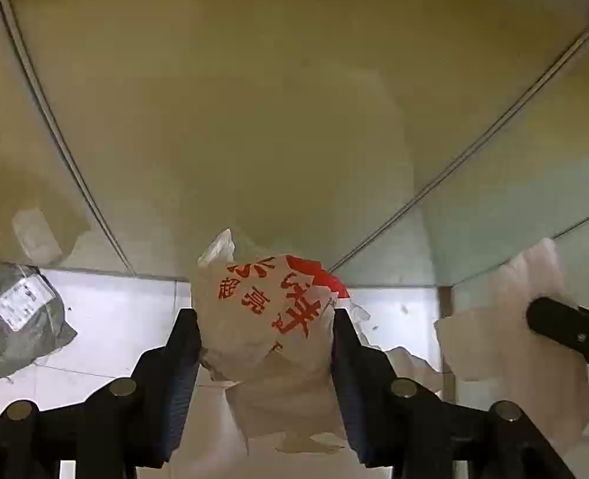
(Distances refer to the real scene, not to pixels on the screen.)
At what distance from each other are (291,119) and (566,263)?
1.645ft

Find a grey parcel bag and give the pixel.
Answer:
(24, 314)

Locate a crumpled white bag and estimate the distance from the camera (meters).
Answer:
(264, 314), 0.100 meters

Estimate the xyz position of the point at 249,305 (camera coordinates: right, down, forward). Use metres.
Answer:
(-0.013, 0.019, 0.100)

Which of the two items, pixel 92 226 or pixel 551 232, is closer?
pixel 92 226

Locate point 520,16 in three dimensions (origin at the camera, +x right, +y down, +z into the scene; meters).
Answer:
(0.134, -0.125, 0.146)

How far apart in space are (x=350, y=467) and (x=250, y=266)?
72.2cm

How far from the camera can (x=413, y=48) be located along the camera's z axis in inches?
7.12

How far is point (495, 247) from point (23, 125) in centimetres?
64.8

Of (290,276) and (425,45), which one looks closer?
(290,276)

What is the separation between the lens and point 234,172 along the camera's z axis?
0.311m

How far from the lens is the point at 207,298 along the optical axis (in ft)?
0.340

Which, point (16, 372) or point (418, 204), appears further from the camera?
point (16, 372)

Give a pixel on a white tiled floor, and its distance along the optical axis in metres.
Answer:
(123, 321), 0.636 metres

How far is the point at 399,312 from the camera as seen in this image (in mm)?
790

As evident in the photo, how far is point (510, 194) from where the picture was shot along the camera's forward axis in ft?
1.176

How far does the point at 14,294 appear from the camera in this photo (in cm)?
52.5

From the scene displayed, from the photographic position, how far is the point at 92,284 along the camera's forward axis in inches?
25.26

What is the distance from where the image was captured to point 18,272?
549mm

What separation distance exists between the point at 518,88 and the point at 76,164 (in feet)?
1.207
